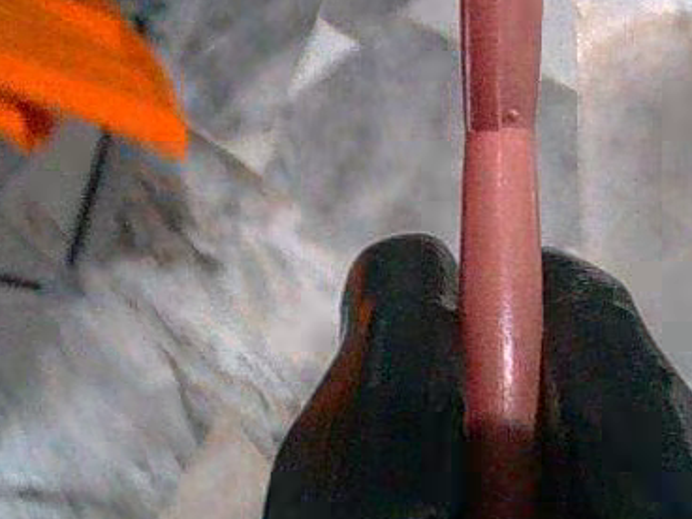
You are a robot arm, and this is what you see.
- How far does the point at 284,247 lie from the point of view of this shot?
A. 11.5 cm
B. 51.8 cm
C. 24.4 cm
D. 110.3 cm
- D
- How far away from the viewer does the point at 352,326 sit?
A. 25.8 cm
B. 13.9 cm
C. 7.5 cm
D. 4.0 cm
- C
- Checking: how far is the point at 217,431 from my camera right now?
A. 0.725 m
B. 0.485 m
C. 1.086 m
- C
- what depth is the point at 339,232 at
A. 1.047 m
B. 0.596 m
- A
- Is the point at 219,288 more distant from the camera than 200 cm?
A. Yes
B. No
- B
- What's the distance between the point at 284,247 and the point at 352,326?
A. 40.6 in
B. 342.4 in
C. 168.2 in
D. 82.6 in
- A
